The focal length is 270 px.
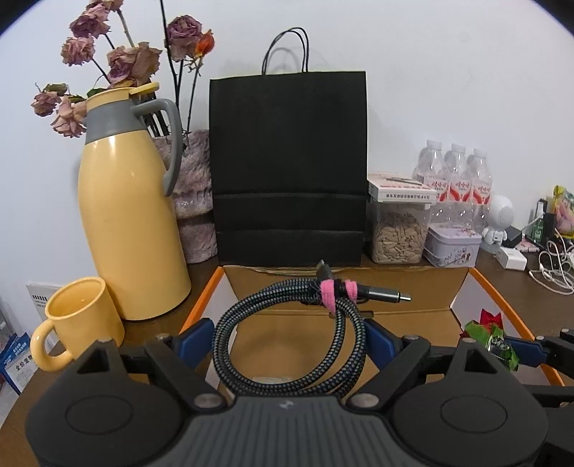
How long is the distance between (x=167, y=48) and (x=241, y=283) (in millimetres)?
350

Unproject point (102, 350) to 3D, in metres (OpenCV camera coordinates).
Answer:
(-0.067, 0.033, 0.076)

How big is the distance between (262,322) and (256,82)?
14.13 inches

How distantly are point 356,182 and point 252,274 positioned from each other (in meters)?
0.220

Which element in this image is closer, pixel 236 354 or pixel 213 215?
pixel 236 354

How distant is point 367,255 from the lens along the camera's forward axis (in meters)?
0.485

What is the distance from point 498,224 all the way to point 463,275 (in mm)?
314

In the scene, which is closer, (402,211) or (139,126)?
(139,126)

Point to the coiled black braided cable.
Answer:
(287, 334)

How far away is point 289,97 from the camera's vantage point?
35.7cm

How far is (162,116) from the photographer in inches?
14.51

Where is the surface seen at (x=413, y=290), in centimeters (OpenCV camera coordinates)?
(16.2, 4.1, 31.6)

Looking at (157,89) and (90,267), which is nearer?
(157,89)

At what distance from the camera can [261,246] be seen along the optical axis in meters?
0.460

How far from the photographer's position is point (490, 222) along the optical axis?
48.4cm

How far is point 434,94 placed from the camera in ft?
1.354

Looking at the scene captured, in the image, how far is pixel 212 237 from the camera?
49.0 cm

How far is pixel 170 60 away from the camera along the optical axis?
275 millimetres
